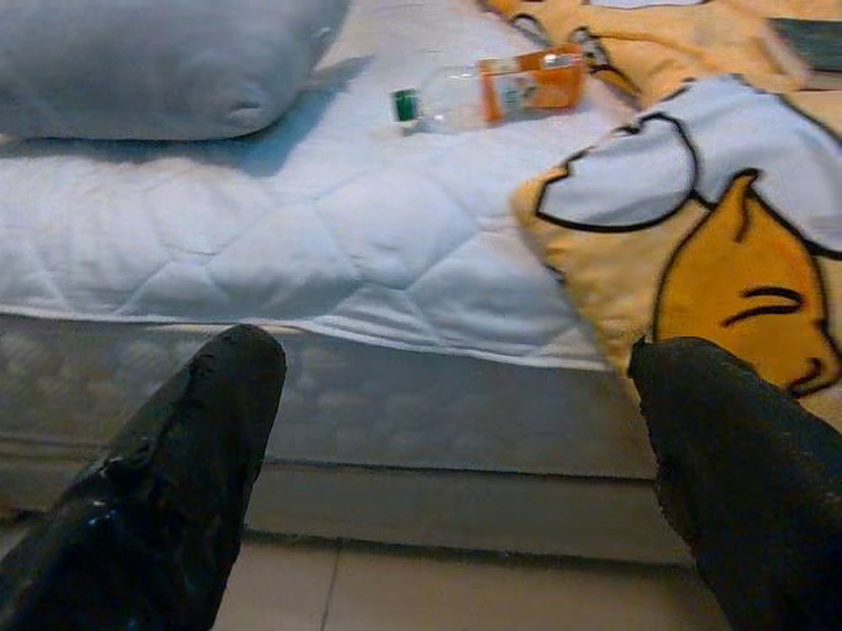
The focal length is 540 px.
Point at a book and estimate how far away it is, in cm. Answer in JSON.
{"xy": [805, 46], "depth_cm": 42.5}
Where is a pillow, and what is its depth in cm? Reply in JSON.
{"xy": [92, 69], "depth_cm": 48.8}
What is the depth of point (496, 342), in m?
0.419
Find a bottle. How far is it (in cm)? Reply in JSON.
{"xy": [461, 97], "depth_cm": 49.1}
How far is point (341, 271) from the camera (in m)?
0.433
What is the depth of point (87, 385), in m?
0.565
